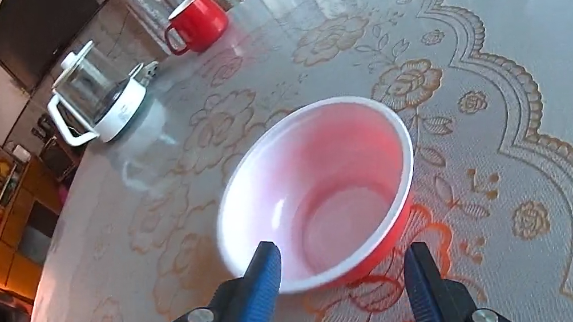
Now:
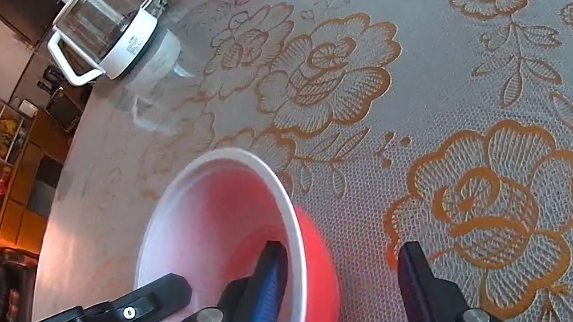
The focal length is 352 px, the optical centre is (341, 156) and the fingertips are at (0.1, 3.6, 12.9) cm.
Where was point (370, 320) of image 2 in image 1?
out of view
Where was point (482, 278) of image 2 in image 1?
[366, 320]
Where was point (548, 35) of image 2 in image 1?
[443, 124]
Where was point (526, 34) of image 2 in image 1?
[425, 125]
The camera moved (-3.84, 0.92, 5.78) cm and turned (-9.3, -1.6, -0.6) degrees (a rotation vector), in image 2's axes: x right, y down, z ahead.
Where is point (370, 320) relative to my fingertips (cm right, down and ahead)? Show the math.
In image 1: out of view, so can't triangulate
Depth ≈ 14.0 cm
Right of the camera ≈ 1.2 cm
Down from the camera ≈ 7.0 cm
From the fingertips = (right, down, depth) − fingertips = (1.2, 7.0, 14.0) − (0.1, 3.6, 12.9) = (1.1, 3.4, 1.1) cm
Would the fingertips close on that exact spot? no
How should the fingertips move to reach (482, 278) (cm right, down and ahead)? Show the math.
In image 1: (366, 320)
Lens distortion: too large to triangulate
Depth ≈ 12.6 cm
Right of the camera ≈ 5.6 cm
Down from the camera ≈ 4.8 cm
From the fingertips = (right, down, depth) − fingertips = (5.6, 4.8, 12.6) − (0.1, 3.6, 12.9) = (5.5, 1.2, -0.3) cm
Would the fingertips close on that exact spot? no
